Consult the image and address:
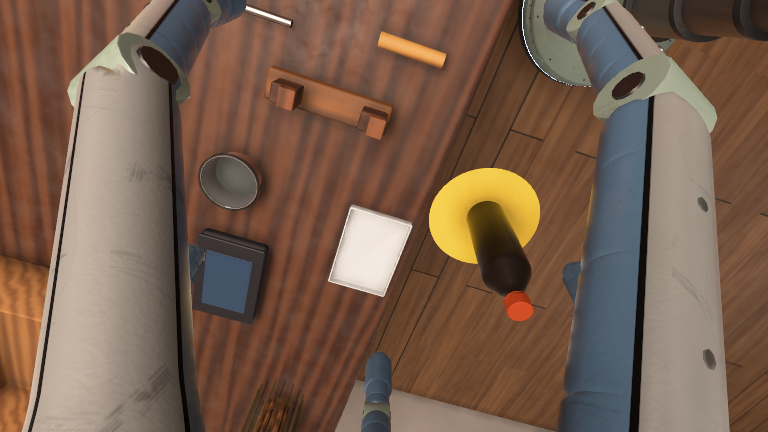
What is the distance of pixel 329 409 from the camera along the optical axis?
3.242 ft

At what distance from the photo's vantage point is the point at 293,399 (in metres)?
0.978

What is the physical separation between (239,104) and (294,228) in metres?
0.244

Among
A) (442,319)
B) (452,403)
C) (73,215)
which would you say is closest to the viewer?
(73,215)

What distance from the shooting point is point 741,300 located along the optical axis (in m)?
1.769

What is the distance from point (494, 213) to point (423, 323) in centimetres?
144.5

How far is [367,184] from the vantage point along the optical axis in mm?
678

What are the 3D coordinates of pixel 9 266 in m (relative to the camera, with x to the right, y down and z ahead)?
(-0.778, 0.105, 0.784)

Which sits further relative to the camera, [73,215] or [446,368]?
[446,368]

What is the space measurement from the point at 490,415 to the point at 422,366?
0.574 meters

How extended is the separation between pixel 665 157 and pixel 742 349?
2.658 m

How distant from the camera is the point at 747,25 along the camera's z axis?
57.2 centimetres

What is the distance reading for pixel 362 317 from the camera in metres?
0.830

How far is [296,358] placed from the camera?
2.967 ft

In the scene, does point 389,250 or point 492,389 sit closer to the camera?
point 389,250

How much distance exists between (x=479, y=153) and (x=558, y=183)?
35.7 centimetres

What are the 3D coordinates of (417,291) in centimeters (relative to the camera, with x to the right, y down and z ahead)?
(16.5, 37.2, 186.1)

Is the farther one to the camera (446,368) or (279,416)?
(446,368)

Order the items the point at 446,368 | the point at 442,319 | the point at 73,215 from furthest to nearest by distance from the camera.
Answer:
the point at 446,368 → the point at 442,319 → the point at 73,215

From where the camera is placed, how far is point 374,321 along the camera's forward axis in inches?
32.79

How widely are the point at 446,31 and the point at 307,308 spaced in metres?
0.605

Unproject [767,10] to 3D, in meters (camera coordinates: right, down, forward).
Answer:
(0.543, -0.291, 0.535)

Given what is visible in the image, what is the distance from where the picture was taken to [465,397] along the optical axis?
2.210 meters
